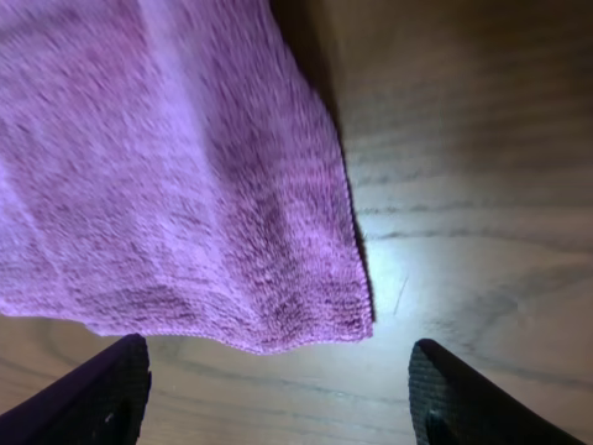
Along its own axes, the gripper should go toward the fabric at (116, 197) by 69 mm left and 9 mm up.
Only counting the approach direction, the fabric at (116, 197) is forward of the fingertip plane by 88 mm.
